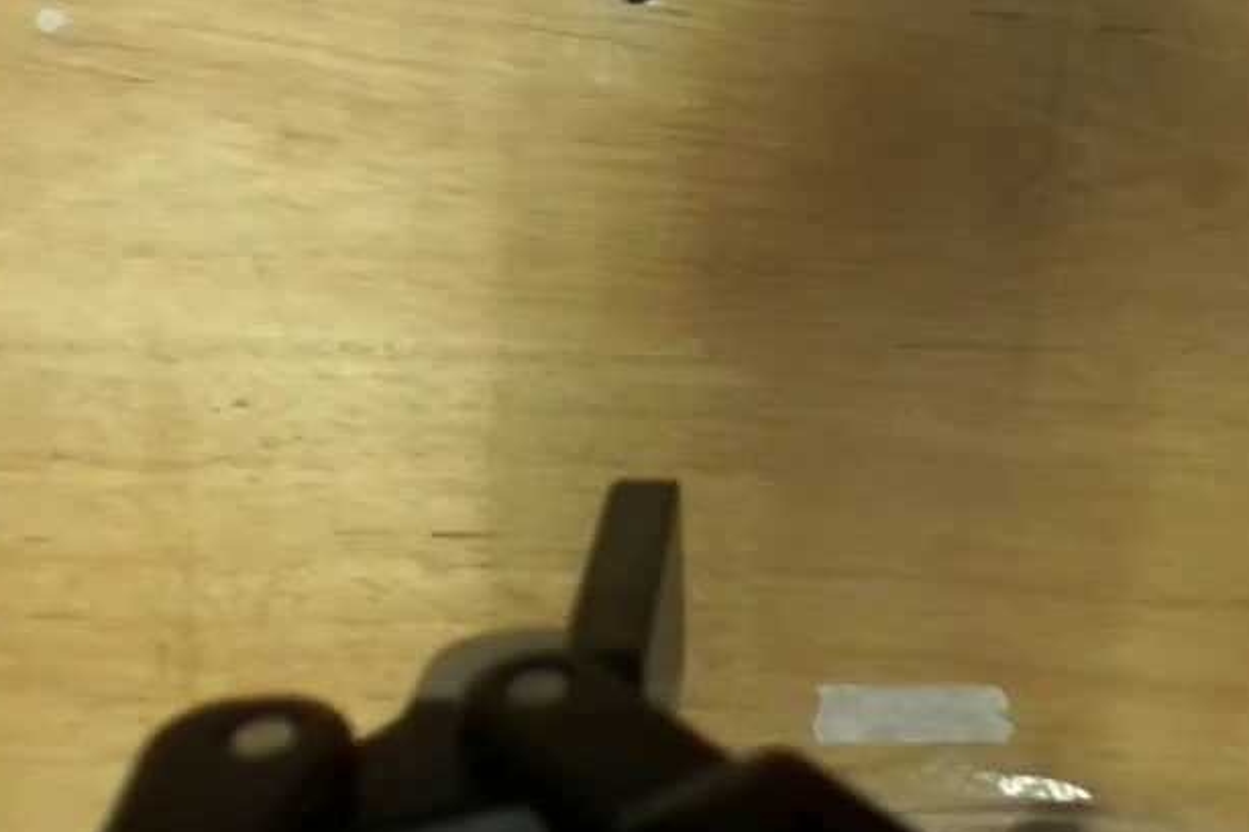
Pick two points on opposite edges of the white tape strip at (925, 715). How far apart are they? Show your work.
Actual size ≈ 4.1 cm
Edge pixels: (813, 715), (1009, 715)
Apparent size = 1009 - 813 = 196 px
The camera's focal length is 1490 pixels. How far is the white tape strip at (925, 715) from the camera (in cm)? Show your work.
Distance from the camera = focal length · actual size / apparent size = 1490 · 4.1 / 196 = 31.2 cm
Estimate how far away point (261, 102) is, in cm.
26.9
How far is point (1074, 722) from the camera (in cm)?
31.1
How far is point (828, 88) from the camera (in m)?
0.28
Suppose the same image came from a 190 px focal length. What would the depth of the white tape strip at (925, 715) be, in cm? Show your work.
Distance from the camera = focal length · actual size / apparent size = 190 · 4.1 / 196 = 4.0 cm
